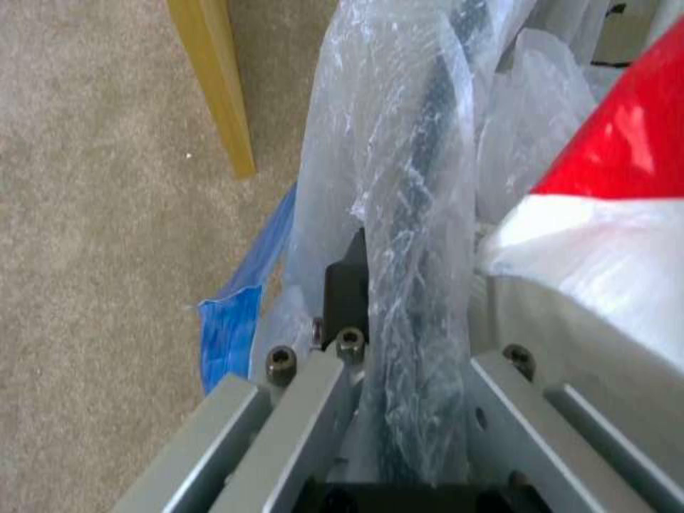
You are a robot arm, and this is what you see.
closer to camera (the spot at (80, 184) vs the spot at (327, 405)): the spot at (327, 405)
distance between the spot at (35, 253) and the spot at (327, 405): 50 centimeters
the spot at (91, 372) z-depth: 38 centimeters
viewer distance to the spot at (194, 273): 41 centimeters
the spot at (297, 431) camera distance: 8 centimeters
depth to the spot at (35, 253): 42 centimeters
